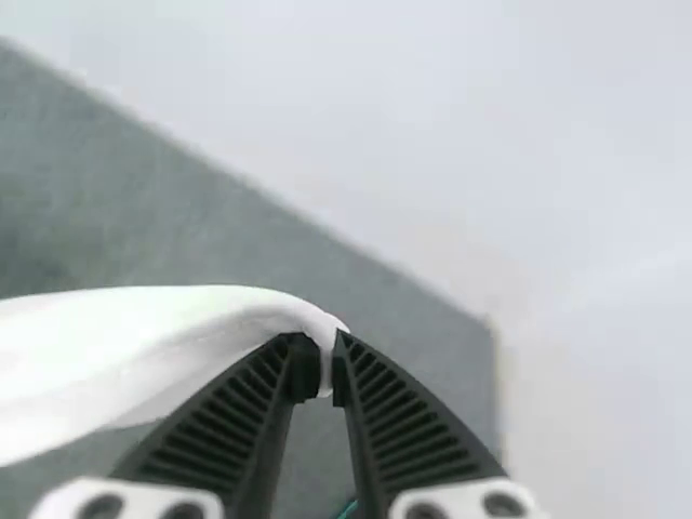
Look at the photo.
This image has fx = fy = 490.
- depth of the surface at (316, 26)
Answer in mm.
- 381 millimetres
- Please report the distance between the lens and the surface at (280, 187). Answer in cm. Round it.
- 52 centimetres
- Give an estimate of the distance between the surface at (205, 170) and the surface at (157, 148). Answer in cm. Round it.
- 5 centimetres
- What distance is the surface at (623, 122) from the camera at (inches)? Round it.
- 16 inches
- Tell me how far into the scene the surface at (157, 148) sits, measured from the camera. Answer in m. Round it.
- 0.47 metres
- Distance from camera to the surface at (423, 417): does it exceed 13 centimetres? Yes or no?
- no
